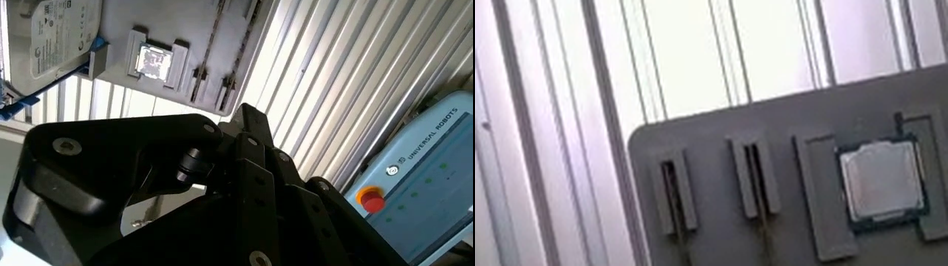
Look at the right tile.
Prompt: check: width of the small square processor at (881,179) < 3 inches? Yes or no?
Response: yes

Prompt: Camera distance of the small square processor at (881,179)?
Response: 14 inches

